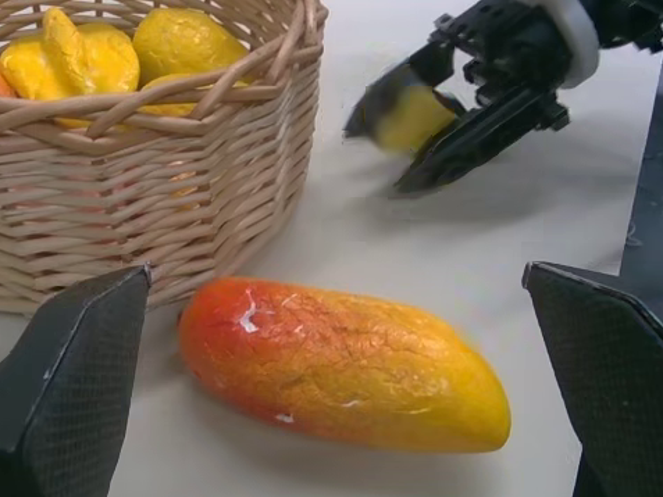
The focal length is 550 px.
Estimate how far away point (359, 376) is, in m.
0.171
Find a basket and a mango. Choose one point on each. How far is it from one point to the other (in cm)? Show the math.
Basket: at (24, 206), depth ≈ 18.5 cm
Mango: at (318, 363), depth ≈ 17.4 cm
Difference in the image plane ≈ 11.1 cm
Depth difference = 18.5 − 17.4 = 1.1 cm
Distance = √(difference in the image plane² + depth difference²) = √(11.1² + 1.1²) = 11.2 cm
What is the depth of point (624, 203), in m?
0.304
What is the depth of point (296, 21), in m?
0.196
